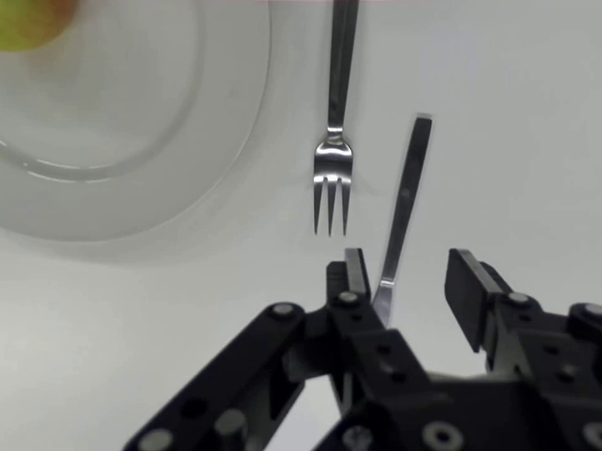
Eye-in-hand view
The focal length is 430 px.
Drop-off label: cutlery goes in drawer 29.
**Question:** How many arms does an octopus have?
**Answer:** An octopus has eight arms.

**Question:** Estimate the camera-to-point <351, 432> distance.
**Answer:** Maybe 7.8 centimeters.

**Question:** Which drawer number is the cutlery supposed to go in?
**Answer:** Drawer 29

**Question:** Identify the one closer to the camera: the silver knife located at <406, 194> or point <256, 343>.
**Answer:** Going with point <256, 343>.

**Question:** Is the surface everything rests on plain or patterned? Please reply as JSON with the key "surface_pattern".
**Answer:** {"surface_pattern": "plain"}

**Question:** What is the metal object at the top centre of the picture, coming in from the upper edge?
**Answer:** A fork

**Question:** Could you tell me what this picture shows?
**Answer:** A black robotic gripper reaches over a white surface holding a fork, a knife and a white plate with a piece of fruit partly in view.

